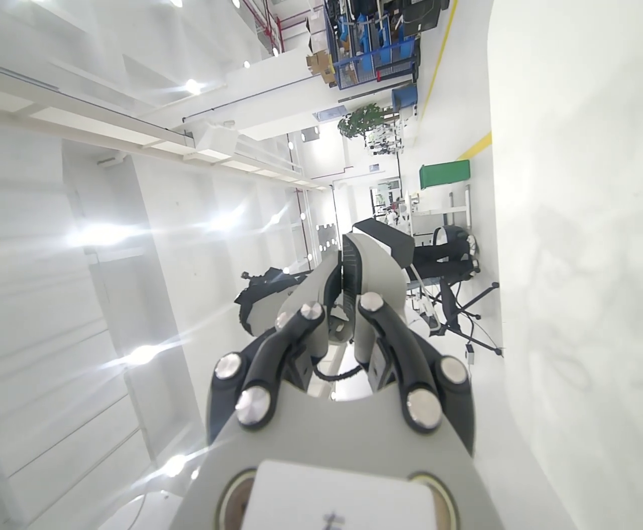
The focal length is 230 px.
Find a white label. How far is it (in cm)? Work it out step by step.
Location: (291, 496)
Opposite edges: (251, 495), (431, 495)
Size in pixels = 431 − 251 = 180 px
Actual size ≈ 3.7 cm
Depth = focal length × actual size / size in pixels = 230 × 3.7 / 180 = 4.7 cm
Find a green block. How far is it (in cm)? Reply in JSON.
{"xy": [452, 171], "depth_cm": 230.3}
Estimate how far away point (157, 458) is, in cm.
320.8
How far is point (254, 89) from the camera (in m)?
4.580
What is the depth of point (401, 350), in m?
0.071
